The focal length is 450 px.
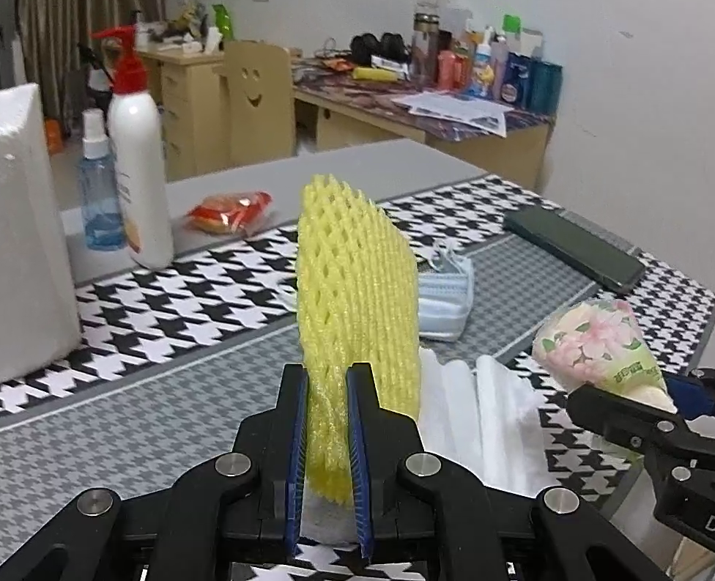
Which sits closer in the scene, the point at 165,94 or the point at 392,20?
the point at 392,20

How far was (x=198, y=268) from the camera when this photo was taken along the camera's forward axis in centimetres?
35.8

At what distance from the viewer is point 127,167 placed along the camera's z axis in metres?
0.296

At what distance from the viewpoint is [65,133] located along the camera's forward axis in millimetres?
2708

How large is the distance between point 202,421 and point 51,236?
0.137 m

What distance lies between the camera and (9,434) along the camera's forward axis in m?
0.198

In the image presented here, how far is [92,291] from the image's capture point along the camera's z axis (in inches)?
12.49

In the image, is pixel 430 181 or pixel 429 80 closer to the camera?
pixel 430 181

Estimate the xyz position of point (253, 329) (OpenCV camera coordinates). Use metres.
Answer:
(-0.072, 0.027, 0.306)

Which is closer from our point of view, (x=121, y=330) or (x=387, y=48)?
(x=121, y=330)

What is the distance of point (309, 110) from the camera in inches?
44.82

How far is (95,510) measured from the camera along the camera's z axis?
0.062 meters

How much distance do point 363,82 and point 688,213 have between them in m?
0.918

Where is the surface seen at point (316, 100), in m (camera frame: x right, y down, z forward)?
(-0.089, -0.434, 0.968)

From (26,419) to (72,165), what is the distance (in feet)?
9.210

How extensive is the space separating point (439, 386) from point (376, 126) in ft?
2.343

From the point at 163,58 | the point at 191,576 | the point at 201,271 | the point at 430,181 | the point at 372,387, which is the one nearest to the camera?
the point at 191,576

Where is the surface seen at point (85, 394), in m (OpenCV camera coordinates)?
(-0.165, 0.067, 0.236)

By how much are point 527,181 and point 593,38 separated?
0.445 m

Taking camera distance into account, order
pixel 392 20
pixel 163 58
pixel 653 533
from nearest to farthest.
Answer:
pixel 653 533
pixel 392 20
pixel 163 58

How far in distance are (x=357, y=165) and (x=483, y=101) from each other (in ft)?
2.208

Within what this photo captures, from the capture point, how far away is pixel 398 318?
0.161 m

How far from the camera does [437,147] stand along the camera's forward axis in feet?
2.577
